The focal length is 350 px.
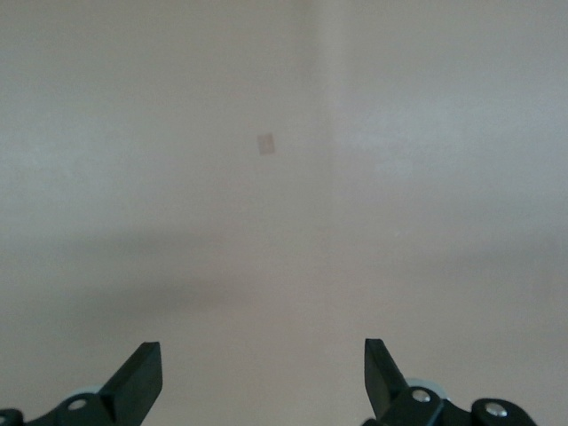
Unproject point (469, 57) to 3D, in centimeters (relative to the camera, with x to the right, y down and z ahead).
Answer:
(27.6, -24.1, 51.4)

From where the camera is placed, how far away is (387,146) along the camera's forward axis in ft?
1.717

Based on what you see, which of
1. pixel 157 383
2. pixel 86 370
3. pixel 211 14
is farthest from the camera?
pixel 86 370

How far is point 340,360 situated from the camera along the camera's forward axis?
22.03 inches

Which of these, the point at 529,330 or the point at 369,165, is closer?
the point at 369,165

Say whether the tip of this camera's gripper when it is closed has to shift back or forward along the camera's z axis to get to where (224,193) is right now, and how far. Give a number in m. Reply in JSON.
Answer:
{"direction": "forward", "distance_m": 0.354}

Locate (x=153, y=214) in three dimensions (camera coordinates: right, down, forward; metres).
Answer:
(-0.200, -0.004, 0.517)

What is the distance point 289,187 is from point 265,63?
0.605 ft

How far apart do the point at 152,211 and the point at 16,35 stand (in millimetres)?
303

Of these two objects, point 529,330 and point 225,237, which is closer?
point 225,237

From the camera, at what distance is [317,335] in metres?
0.552

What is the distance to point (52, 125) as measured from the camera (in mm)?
495

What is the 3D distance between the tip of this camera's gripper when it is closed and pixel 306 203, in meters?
0.374

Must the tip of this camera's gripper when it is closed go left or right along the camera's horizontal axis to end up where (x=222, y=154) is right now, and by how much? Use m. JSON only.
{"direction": "left", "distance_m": 0.086}

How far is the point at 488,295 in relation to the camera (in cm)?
55.9

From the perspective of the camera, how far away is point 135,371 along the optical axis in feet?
0.409

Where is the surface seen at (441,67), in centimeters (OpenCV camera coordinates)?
(23.3, -22.4, 51.3)

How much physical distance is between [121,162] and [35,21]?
0.221 meters

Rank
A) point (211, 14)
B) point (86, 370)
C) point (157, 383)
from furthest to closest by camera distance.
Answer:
1. point (86, 370)
2. point (211, 14)
3. point (157, 383)

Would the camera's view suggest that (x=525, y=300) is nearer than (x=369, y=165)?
No

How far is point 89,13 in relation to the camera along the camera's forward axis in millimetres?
480

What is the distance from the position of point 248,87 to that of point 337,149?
0.160 m

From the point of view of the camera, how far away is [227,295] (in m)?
0.537

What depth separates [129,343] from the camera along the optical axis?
0.538 m

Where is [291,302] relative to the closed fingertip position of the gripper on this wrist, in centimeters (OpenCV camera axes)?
(1.8, 7.3, 37.9)

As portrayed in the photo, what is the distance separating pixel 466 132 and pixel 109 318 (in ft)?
2.045

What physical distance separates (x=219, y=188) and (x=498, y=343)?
0.523 meters
